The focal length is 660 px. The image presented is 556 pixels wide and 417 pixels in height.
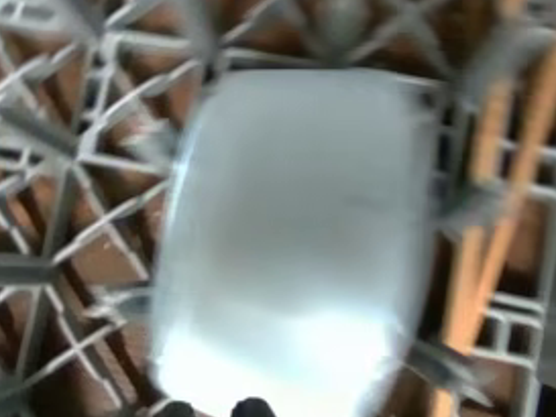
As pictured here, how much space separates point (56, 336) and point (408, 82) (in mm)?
182

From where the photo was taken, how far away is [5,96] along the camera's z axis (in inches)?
10.98

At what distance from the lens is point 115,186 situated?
28.0cm

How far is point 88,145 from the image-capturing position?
274mm

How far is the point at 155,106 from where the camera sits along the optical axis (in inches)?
11.13

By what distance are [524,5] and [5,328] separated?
0.831ft

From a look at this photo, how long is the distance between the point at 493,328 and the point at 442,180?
61mm

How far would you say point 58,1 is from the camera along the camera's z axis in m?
0.23

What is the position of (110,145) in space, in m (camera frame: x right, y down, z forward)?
(-0.073, -0.027, 0.279)

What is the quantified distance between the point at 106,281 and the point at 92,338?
0.098 feet

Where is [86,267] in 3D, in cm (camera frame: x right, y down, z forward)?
(-8.4, 2.6, 28.3)

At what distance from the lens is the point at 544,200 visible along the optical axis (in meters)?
0.27

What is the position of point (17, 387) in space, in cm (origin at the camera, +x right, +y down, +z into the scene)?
(-10.7, 7.4, 26.1)

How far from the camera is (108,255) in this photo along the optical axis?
0.28 metres

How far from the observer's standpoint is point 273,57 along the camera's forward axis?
27.6cm

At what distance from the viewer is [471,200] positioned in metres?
0.27

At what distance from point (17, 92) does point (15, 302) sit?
91 mm
